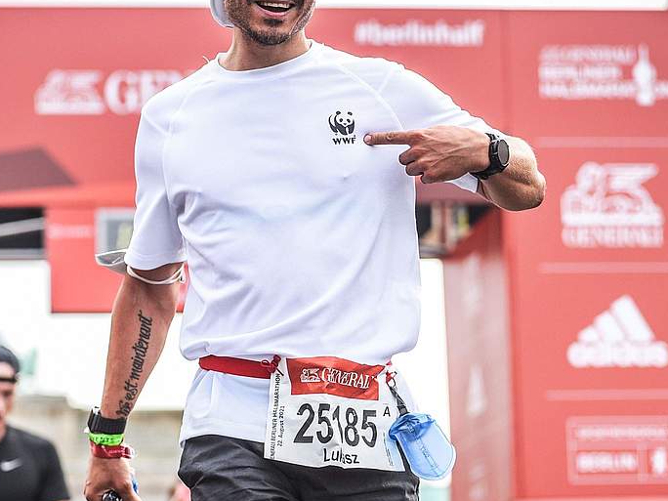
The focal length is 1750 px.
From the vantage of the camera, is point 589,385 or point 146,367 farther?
point 589,385

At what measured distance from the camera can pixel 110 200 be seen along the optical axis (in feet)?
45.4

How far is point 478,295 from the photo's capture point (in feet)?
49.4

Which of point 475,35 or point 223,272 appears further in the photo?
point 475,35

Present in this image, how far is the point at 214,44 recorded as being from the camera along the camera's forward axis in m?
14.0

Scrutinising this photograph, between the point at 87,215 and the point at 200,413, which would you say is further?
the point at 87,215

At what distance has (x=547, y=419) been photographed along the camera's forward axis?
14.0m

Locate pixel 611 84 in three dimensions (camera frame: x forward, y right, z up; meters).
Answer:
(14.33, 2.27, 1.36)

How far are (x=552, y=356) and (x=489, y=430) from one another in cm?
108

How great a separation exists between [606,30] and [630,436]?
131 inches

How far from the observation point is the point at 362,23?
14193 mm

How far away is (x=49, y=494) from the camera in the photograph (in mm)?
7856

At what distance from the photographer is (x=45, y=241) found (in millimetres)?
14015

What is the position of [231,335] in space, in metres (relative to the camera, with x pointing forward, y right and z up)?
(3.75, -0.22, -0.18)

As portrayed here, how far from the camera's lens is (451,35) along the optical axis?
560 inches

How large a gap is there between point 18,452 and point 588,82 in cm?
767

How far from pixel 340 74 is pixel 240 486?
3.10 feet

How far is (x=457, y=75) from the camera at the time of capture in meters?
14.2

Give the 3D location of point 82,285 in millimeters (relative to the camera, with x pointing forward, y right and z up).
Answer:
(13651, -1967, -275)

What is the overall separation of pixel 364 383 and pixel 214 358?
33 centimetres

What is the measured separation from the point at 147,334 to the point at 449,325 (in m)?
12.3
